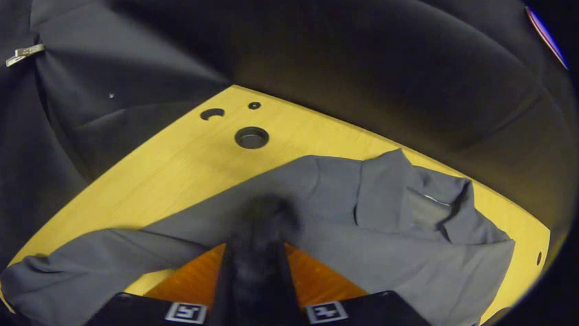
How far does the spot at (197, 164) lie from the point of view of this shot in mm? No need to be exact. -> 322
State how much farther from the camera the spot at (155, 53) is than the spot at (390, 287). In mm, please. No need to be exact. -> 242
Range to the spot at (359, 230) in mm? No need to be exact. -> 246
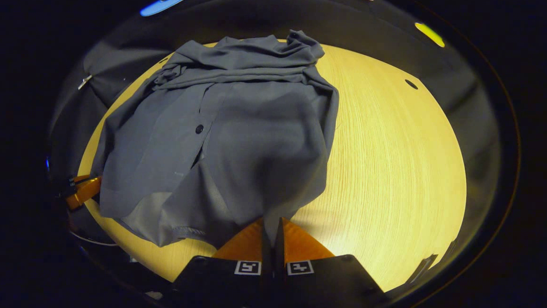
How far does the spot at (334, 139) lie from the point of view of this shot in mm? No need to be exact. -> 194
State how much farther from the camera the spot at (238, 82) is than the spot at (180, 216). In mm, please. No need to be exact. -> 112
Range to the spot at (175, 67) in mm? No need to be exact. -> 257
